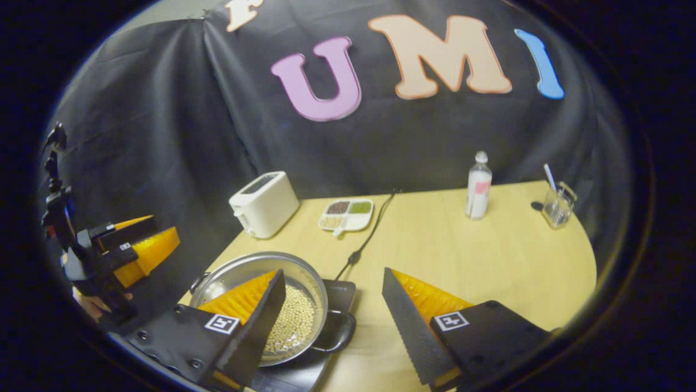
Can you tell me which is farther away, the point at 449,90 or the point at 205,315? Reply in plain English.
Of the point at 449,90 and the point at 205,315, the more remote from the camera is the point at 449,90.

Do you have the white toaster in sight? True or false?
true

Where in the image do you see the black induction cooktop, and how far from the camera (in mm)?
342,292, 307 mm

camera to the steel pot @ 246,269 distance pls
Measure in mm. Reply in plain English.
The picture puts the steel pot @ 246,269 at a depth of 313 mm.

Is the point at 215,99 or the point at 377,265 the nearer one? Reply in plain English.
In this photo, of the point at 215,99 and the point at 377,265, the one closer to the camera is the point at 377,265.

